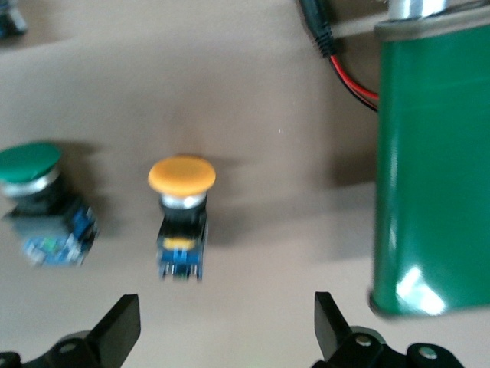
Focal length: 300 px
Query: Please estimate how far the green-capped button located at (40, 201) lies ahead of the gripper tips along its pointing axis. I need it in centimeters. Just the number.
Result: 1.5
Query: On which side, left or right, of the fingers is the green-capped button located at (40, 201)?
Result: left
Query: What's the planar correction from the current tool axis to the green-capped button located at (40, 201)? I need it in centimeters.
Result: 11.3 to the left and 5.3 up
